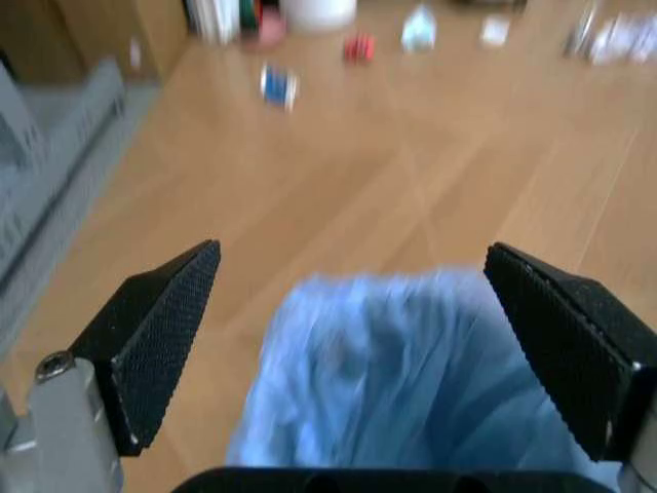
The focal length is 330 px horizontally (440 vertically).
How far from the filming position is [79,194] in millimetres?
824

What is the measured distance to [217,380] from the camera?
1.761ft

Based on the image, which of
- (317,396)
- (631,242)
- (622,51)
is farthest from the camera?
(622,51)

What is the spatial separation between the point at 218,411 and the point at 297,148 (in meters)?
0.55

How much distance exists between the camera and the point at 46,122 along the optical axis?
105.2cm

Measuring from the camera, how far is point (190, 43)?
1.35 meters

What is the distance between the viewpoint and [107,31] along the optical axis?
3.509 feet

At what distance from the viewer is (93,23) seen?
3.459 feet

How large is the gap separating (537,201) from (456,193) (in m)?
0.17

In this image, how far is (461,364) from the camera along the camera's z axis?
0.31 meters

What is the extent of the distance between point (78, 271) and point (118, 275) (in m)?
0.09

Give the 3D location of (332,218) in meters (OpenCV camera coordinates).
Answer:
(0.015, -0.050, 0.731)

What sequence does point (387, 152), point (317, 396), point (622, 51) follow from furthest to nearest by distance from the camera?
1. point (622, 51)
2. point (387, 152)
3. point (317, 396)

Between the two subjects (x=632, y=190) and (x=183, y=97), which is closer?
(x=632, y=190)

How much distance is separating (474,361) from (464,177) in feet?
1.84

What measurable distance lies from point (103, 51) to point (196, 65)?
11.66 inches

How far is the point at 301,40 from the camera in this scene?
1.31m

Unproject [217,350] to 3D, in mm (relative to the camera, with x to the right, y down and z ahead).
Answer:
(-186, 132, 566)

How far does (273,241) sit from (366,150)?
325 millimetres

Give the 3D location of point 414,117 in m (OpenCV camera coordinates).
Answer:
(0.252, -0.278, 0.936)

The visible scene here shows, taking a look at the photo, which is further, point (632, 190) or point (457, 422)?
point (632, 190)

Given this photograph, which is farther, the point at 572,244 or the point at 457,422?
the point at 572,244

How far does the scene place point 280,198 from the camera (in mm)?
777
